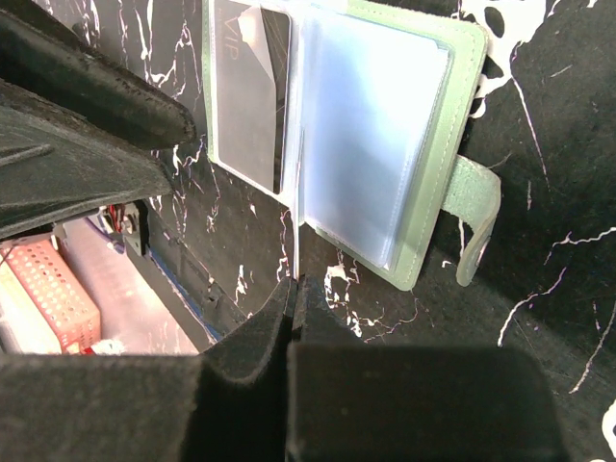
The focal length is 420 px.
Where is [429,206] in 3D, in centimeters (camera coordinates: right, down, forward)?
(4.6, -0.9, 15.5)

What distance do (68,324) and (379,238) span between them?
731 mm

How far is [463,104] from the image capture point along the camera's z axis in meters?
0.132

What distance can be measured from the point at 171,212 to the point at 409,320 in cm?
24.3

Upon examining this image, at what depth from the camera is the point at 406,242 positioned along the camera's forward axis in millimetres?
167

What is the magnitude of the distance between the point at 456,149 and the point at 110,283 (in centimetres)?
60.5

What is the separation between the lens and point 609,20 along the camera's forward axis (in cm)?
10.5

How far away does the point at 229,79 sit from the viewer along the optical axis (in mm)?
214

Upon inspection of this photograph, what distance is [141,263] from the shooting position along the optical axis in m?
0.469

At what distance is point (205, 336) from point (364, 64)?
1.024 feet

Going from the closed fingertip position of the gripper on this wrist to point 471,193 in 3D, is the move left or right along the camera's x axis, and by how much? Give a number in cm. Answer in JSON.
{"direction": "right", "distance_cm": 6.2}

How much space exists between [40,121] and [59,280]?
0.784m

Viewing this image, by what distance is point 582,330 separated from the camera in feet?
0.440

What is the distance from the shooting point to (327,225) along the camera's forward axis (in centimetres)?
19.9

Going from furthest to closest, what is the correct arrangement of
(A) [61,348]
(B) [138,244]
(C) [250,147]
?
(A) [61,348]
(B) [138,244]
(C) [250,147]

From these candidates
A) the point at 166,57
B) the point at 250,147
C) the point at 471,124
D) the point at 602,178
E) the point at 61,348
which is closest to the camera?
the point at 602,178

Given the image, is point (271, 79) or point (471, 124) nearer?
point (471, 124)

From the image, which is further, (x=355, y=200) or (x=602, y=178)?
(x=355, y=200)

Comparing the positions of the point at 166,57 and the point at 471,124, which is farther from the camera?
the point at 166,57

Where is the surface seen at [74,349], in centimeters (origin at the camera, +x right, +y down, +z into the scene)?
(-42.4, 21.6, 76.2)

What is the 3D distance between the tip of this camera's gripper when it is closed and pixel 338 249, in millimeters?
68

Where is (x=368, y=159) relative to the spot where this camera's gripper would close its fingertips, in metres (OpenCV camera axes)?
(0.028, -0.048, 0.016)

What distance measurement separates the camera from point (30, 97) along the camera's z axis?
0.391 ft

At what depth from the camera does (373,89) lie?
153 mm

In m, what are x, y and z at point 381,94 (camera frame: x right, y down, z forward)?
(0.027, -0.049, 0.151)

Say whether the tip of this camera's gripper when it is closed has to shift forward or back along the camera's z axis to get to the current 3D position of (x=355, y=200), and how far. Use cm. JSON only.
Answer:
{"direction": "forward", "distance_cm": 3.0}

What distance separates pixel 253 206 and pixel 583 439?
198 mm
